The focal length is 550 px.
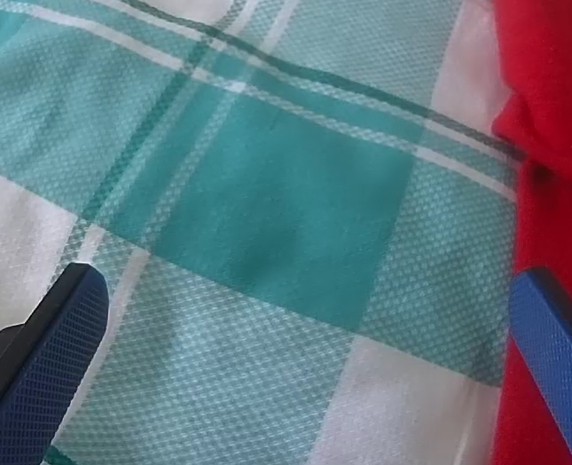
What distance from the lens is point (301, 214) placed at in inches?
7.41

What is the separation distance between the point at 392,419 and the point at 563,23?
0.591 ft

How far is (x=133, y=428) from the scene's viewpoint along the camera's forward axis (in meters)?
0.16

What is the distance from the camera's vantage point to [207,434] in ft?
0.52

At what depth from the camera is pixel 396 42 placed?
22.4 cm

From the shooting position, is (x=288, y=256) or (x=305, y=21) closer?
(x=288, y=256)

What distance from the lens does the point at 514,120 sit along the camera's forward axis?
0.663ft

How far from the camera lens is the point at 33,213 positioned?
0.588 ft

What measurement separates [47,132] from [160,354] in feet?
0.31

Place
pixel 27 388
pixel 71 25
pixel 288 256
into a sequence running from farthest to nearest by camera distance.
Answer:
1. pixel 71 25
2. pixel 288 256
3. pixel 27 388

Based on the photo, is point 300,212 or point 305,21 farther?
point 305,21

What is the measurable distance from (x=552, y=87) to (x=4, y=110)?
0.22 metres

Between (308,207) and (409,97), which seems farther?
(409,97)

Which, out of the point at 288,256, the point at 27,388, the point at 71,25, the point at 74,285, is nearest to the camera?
the point at 27,388

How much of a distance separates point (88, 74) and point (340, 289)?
0.419 feet

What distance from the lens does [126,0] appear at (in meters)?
0.22

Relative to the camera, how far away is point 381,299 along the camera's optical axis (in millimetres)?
178

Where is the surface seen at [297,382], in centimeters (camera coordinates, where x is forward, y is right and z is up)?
(16.6, 0.3, -4.7)

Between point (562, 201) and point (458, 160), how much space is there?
0.05 meters

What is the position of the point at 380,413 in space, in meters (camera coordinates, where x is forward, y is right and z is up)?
(0.163, 0.028, -0.057)

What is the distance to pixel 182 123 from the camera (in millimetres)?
198

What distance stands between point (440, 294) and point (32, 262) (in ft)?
0.45

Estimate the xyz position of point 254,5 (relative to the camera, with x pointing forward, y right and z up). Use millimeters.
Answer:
(225, -14, 98)
